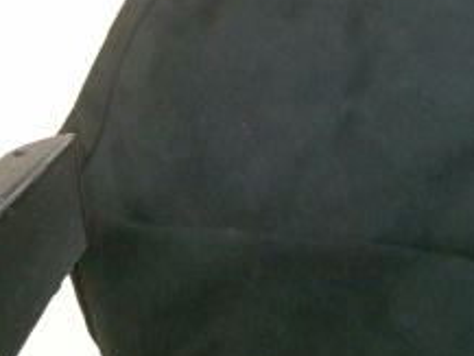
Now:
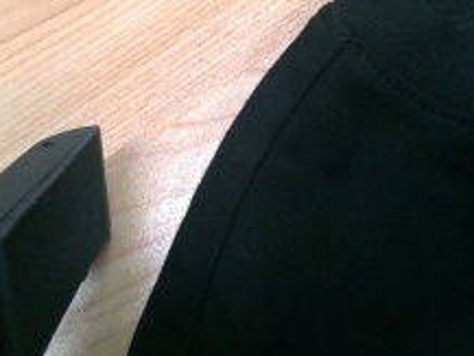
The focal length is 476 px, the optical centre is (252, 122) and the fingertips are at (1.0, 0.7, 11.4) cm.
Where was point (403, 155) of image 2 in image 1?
[254, 8]
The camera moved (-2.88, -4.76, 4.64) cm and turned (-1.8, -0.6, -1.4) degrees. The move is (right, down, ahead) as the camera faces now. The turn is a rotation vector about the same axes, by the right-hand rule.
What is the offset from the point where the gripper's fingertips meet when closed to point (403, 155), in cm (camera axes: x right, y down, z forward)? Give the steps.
Same point in image 1: (254, 8)
Lens distortion: small
Without the rotation = (254, 8) rotated by (1.8, 0.6, 1.4) degrees = (262, -8)
Shift in y = -8 - 155 = -163 px
Pixels from centre = -8 - 122 = -130 px
Depth = (focal length * move down - pixels from centre * move ahead) / shift = (476 * (-4.76) - (-130) * 4.64) / (-163) = (-2265.76 - (-603.2)) / (-163) = -1662.56 / (-163) = 10.2 cm
Right of the camera = (x - centre x) * depth / focal length = (403 - 252) * 10.2 / 476 = 3.2 cm
Down from the camera = (y - centre y) * depth / focal length = (155 - 122) * 10.2 / 476 = 0.7 cm
From the fingertips = (right, down, depth) - fingertips = (3.2, 0.7, 10.2) - (1.0, 0.7, 11.4) = (2.2, 0.0, -1.2) cm
Would closing now pinch that exact spot? maybe
